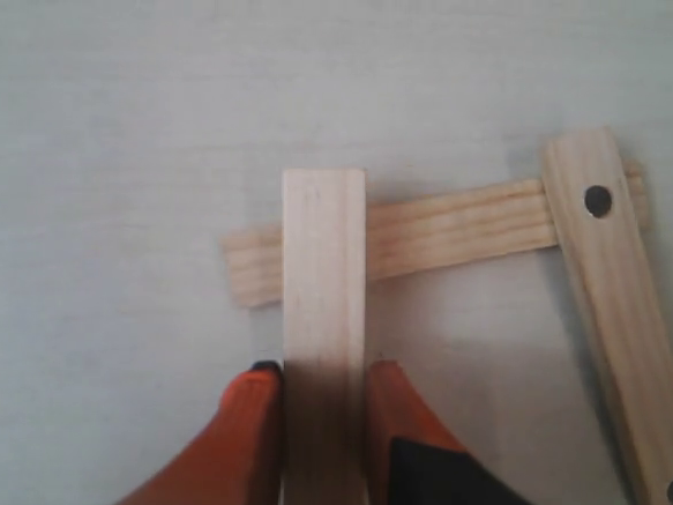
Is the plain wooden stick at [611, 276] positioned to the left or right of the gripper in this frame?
right
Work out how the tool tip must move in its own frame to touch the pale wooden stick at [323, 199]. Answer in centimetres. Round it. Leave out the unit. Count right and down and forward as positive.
0, -4, 0
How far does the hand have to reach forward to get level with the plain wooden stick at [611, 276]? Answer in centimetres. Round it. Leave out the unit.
2
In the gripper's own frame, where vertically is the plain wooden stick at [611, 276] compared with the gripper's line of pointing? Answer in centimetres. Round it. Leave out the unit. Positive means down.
-2
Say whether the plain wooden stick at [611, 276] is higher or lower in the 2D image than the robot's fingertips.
higher
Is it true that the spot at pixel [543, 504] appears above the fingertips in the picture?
no
